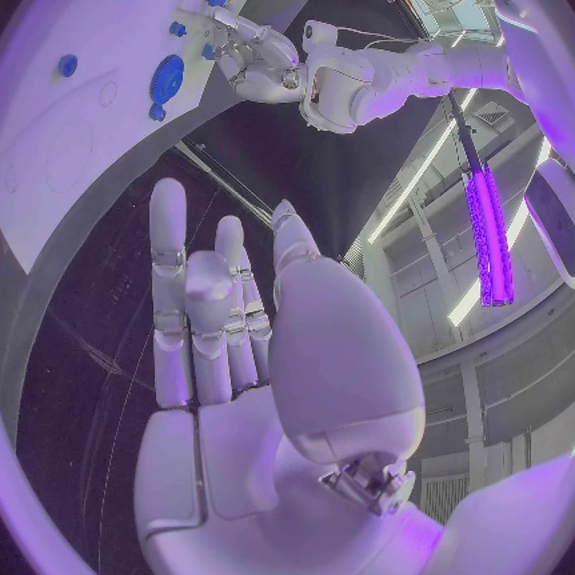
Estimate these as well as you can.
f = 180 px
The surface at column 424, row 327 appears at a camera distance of 2.06 meters.
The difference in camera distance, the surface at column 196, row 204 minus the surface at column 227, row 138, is -0.12 meters.
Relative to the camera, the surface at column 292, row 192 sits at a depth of 1.13 meters.
